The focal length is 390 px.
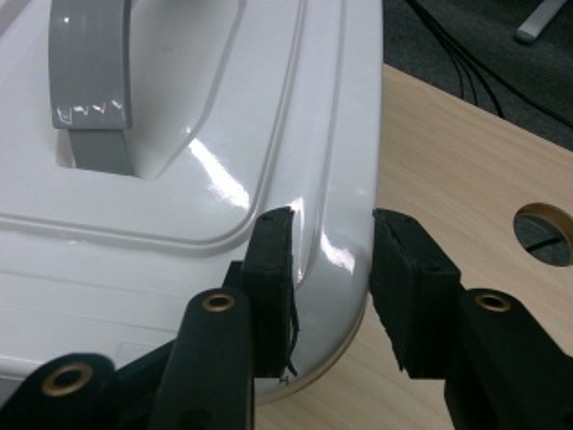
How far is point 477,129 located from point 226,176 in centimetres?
24.9

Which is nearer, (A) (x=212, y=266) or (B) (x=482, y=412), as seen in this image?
(B) (x=482, y=412)

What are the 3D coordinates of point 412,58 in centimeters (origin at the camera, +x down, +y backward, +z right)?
(-53.1, -129.9, 42.9)

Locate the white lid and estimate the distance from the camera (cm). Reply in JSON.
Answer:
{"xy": [190, 180], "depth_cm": 14.4}

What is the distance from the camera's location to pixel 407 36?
4.440ft

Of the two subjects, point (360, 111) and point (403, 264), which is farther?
point (360, 111)

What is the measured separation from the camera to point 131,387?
6.1 centimetres

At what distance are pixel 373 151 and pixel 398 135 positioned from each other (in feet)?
0.63

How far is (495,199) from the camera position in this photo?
0.28 meters

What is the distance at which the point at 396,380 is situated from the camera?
0.22 meters

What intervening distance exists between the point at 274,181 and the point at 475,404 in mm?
99

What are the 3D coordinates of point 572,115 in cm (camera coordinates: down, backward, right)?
(-31.2, -117.9, 89.6)

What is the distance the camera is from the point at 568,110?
1.19 meters

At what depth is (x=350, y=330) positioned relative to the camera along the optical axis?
93 millimetres

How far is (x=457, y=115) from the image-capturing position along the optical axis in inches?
12.55

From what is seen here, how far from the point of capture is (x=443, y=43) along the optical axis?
1331 millimetres

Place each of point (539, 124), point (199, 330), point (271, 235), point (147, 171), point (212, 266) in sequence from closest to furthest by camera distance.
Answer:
point (199, 330), point (271, 235), point (212, 266), point (147, 171), point (539, 124)

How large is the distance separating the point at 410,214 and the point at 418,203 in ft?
0.04
